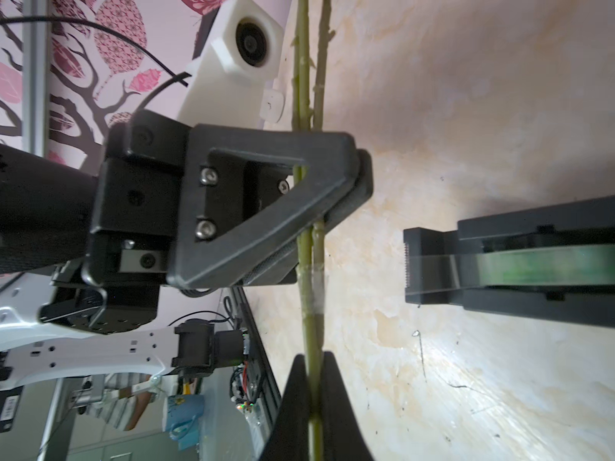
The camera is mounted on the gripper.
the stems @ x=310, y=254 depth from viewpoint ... 4 in
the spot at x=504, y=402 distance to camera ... 6 in
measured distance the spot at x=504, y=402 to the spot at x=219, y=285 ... 7 in
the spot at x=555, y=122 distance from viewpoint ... 6 in
